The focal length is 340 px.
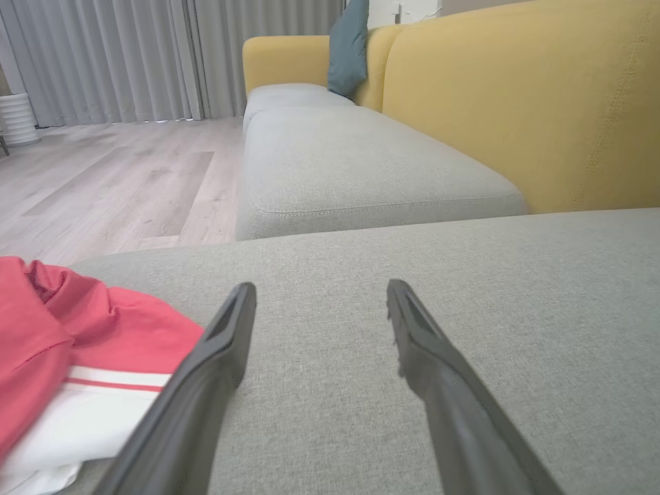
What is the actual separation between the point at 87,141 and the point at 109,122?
0.838 metres

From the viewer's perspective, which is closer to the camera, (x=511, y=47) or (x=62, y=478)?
(x=62, y=478)

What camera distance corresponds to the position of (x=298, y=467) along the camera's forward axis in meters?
0.172

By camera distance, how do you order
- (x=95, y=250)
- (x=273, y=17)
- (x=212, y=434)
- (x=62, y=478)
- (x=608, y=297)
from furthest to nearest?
(x=273, y=17), (x=95, y=250), (x=608, y=297), (x=62, y=478), (x=212, y=434)

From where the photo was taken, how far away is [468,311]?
0.900 feet

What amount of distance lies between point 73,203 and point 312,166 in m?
1.378

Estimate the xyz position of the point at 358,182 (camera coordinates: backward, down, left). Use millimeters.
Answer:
(-634, -121, -53)

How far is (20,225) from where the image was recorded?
1.291 meters

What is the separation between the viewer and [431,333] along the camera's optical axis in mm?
83

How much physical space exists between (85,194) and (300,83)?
170.6 centimetres

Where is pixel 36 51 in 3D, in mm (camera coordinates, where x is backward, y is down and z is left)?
(-2898, -1784, 2648)

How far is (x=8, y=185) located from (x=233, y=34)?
236.2 cm

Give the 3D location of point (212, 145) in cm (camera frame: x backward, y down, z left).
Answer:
(-242.5, -73.7, 84.4)

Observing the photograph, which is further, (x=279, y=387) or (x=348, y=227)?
(x=348, y=227)

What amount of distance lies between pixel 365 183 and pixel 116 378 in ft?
1.687

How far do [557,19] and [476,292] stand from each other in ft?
2.168

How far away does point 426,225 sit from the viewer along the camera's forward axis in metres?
0.447

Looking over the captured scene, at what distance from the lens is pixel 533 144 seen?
2.271 ft

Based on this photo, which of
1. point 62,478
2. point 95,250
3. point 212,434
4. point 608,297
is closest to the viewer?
point 212,434

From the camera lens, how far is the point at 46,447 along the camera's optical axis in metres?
0.166

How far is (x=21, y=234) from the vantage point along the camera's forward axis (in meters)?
1.220

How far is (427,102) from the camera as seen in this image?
1.129 meters

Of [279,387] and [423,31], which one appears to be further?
[423,31]
